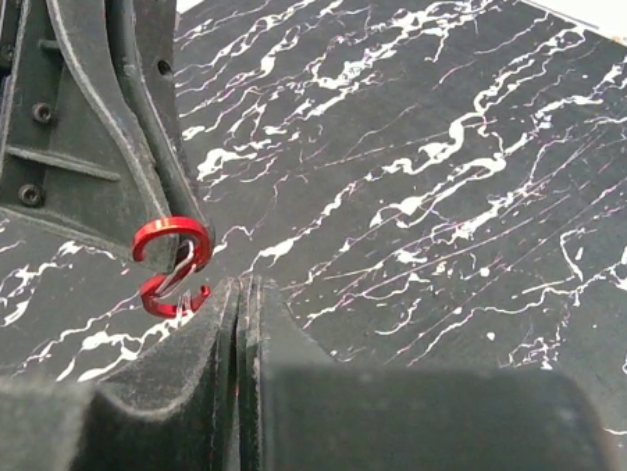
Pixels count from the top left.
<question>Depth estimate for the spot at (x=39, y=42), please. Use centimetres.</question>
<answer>Estimated at 17.9 centimetres.</answer>
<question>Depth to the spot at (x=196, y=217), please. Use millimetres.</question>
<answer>Around 167 millimetres.</answer>
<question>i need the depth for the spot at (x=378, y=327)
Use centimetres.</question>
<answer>The camera is 38.6 centimetres from the spot at (x=378, y=327).</answer>
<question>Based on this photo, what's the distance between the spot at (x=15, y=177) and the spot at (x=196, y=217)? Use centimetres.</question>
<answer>Estimated: 7.3 centimetres.</answer>
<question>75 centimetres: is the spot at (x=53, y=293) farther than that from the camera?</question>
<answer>Nope</answer>
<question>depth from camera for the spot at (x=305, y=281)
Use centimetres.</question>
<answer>About 41.7 centimetres.</answer>
